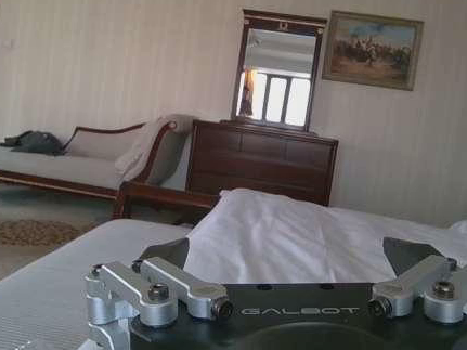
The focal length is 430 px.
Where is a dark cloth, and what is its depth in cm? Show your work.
Location: (35, 142)
Edge pixels: (5, 139), (61, 144)
Size in the image = sqrt((61 - 5)^2 + (144 - 139)^2) = 56 px
True size: about 46.1 cm
Depth = focal length * true size / size in the image = 430 * 46.1 / 56 = 354.0 cm
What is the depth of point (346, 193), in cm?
372.8
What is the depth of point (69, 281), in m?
1.161
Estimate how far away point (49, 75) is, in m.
3.812
